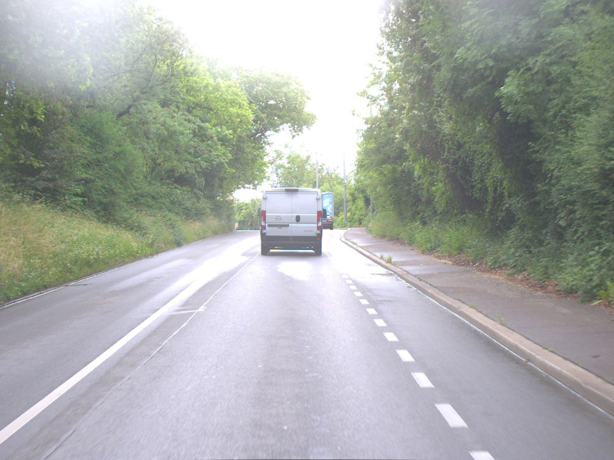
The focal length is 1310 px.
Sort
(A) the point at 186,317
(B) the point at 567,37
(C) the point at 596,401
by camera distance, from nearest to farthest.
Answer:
1. (C) the point at 596,401
2. (A) the point at 186,317
3. (B) the point at 567,37

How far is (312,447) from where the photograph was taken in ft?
28.2

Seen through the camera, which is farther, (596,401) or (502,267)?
(502,267)

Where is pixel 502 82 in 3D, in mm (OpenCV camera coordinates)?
(3384, -2533, 22756)

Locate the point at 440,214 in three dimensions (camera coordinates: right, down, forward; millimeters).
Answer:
(4830, -579, 47651)

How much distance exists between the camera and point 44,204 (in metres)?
43.9

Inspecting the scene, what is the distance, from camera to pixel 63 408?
10268 millimetres

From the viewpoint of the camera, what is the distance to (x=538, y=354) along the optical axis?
13252mm

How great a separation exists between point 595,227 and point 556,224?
634 cm

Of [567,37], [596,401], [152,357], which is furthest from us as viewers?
[567,37]

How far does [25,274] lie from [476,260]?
1171 cm

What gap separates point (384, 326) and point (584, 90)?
608 centimetres

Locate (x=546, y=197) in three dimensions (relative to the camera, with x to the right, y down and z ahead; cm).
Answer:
(465, -62, 2555)

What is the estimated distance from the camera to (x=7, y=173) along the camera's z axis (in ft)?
137

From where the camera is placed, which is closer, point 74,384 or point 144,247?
point 74,384

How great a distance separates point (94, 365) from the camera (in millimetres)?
13298

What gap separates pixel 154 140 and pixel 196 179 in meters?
14.0

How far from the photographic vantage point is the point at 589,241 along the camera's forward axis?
22042 mm

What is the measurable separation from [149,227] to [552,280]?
31.8 meters

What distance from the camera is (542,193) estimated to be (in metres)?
25.6

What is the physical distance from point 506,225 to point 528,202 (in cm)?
647

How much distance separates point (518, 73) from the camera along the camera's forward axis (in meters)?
22.5

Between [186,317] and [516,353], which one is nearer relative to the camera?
[516,353]
